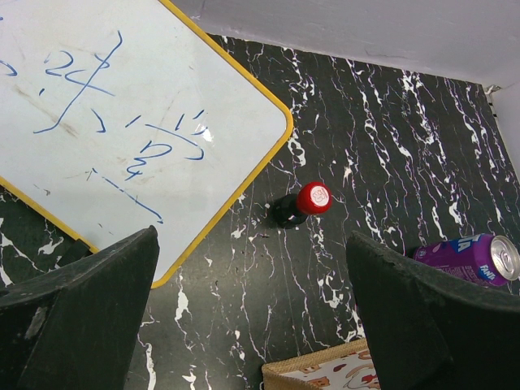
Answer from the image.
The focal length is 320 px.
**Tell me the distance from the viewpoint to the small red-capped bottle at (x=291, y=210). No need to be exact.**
38 centimetres

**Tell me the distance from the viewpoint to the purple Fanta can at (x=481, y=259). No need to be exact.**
37 centimetres

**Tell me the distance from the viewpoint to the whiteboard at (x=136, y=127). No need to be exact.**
27 centimetres

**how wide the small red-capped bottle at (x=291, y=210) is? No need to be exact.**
3 centimetres

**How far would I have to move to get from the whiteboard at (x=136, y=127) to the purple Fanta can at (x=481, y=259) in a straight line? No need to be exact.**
41 centimetres

